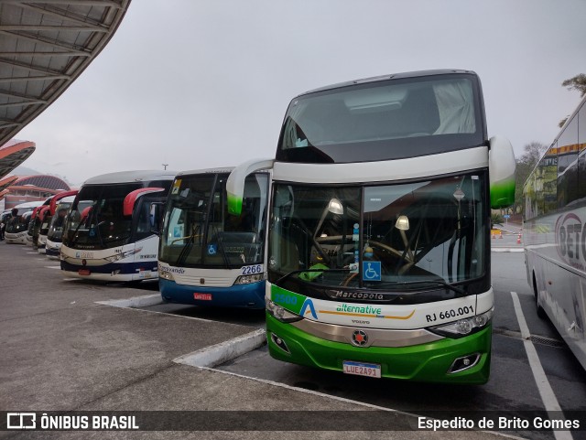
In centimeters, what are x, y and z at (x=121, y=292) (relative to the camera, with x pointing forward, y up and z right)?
(985, -172, -407)

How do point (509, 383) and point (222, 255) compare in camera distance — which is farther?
point (222, 255)

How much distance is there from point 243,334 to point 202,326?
82 centimetres

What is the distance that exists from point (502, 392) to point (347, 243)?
250cm

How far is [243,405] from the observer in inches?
148

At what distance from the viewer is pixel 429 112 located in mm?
4621

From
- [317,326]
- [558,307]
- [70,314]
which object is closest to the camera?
[317,326]

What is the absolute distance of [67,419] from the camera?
3.54 metres

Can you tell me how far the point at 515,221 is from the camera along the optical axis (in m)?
65.4

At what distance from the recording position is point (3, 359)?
4.98m

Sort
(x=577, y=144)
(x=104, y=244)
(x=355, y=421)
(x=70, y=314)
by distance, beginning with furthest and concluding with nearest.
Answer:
1. (x=104, y=244)
2. (x=70, y=314)
3. (x=577, y=144)
4. (x=355, y=421)

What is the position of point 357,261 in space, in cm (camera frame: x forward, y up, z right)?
(427, -42, 66)

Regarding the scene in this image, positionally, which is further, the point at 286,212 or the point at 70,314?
the point at 70,314

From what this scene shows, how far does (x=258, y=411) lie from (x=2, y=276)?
41.4 feet

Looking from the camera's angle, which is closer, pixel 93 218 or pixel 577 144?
pixel 577 144

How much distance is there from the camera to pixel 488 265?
4.04 m

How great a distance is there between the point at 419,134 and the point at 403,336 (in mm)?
2141

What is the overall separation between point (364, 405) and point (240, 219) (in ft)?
15.6

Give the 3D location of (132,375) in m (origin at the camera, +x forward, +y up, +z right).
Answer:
(4.44, -1.66, -1.72)

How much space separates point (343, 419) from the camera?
353 cm

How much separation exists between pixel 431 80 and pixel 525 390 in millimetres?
3756

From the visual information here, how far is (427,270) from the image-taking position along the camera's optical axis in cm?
407

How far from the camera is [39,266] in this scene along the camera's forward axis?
1612cm
